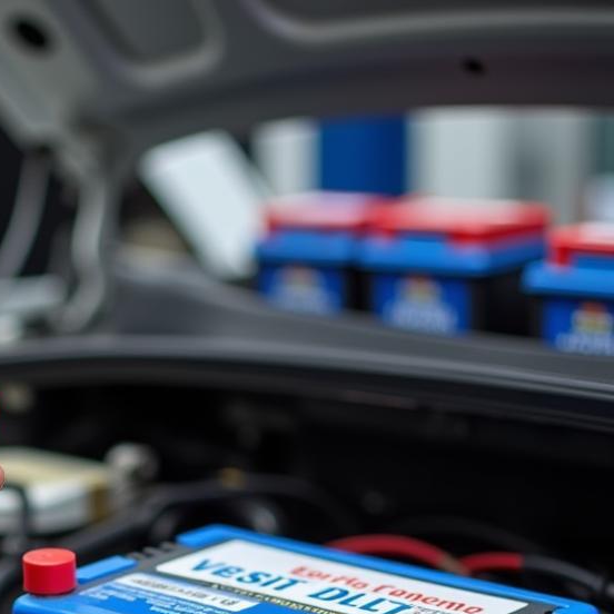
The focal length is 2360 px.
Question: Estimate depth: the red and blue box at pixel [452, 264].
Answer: about 9 ft

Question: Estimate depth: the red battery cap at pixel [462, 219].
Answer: about 9 ft

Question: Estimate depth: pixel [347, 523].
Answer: about 8 ft

